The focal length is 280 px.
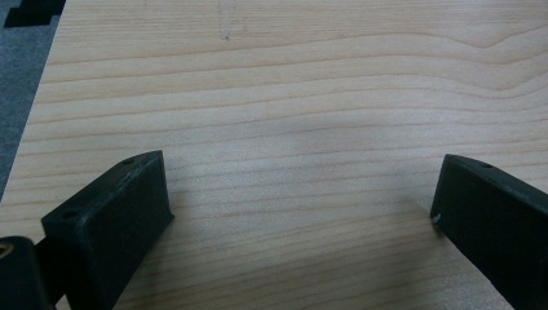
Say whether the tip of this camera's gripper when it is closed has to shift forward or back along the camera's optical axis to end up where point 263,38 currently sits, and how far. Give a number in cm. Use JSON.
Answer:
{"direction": "forward", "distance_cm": 1.9}

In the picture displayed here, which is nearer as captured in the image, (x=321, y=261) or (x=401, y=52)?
(x=321, y=261)

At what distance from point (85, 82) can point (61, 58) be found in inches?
0.79

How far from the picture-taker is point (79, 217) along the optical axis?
0.055 metres

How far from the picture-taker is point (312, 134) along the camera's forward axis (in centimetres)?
11.1

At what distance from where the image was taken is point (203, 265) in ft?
0.298

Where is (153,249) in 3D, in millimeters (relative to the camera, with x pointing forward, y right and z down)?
(93, -40, 31)

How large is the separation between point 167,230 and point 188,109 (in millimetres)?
49

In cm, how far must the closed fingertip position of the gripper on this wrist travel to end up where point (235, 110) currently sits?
3.6

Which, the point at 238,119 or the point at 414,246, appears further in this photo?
the point at 238,119

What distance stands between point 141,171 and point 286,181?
1.96 inches

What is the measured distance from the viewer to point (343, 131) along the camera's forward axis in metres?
0.112

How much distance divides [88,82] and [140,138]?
4.0cm

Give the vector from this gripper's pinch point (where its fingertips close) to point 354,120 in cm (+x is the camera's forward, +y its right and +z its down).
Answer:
(0.1, 2.3, -2.1)

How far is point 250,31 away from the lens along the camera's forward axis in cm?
13.5

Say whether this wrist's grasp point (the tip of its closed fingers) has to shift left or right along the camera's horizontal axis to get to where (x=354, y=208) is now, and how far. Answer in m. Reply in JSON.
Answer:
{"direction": "right", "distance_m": 0.019}

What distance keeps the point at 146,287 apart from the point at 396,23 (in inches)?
6.08

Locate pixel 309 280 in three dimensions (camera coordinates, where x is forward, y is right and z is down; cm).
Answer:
(8.9, 1.1, 4.0)

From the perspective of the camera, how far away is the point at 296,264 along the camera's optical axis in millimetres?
91

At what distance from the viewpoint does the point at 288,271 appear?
0.090 metres

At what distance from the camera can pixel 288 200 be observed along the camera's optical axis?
0.100 metres

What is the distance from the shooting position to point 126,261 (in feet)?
0.220

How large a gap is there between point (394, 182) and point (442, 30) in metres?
0.087

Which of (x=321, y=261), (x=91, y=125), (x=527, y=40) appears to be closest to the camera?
(x=321, y=261)

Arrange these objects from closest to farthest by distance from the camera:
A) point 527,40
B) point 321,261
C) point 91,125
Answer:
point 321,261
point 91,125
point 527,40

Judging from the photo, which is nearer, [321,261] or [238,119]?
[321,261]

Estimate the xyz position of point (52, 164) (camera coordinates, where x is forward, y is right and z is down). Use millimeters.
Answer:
(105, -84, 4)
